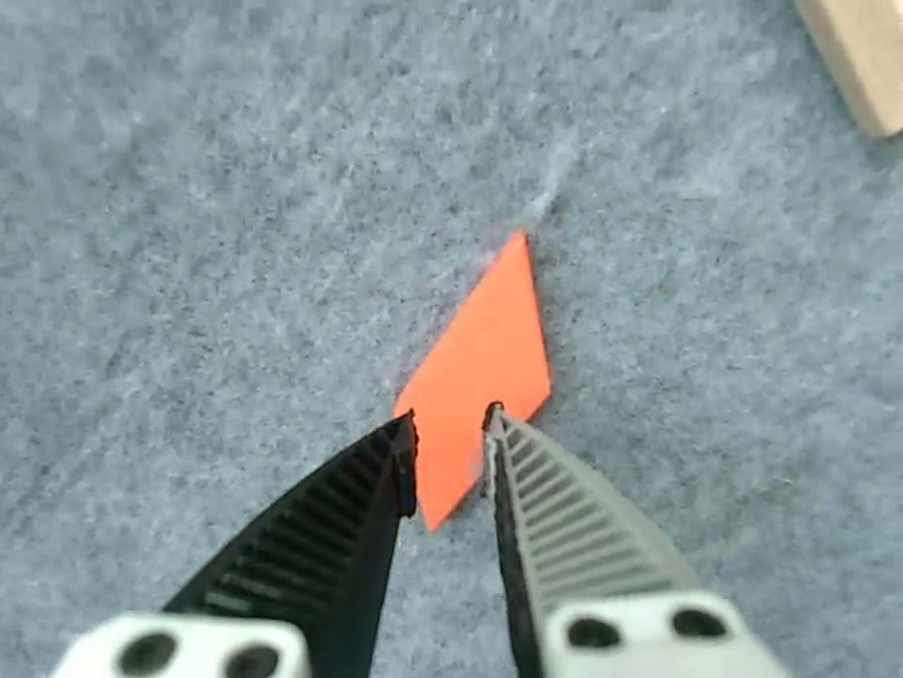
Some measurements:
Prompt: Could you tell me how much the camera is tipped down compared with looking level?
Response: 66 degrees

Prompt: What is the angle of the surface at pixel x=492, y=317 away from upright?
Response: 78 degrees

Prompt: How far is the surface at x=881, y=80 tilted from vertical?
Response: 81 degrees

